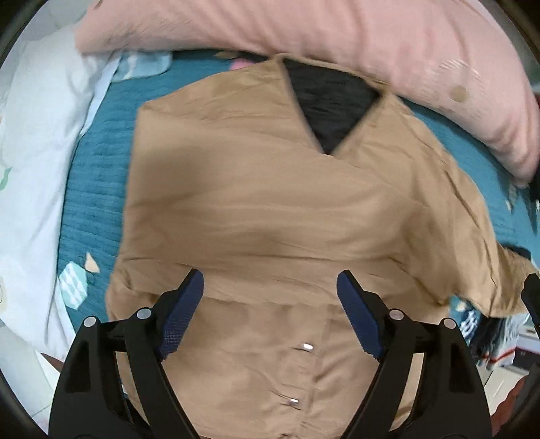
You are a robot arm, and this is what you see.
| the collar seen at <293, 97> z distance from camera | 21.0 cm |
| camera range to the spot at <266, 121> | 21.1 cm |
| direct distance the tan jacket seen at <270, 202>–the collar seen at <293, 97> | 12.9 cm |
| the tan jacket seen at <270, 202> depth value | 20.9 cm |
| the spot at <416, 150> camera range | 22.1 cm |
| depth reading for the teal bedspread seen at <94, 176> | 20.9 cm |
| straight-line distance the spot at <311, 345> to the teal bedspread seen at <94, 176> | 35.3 cm |
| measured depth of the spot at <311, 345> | 19.0 cm |
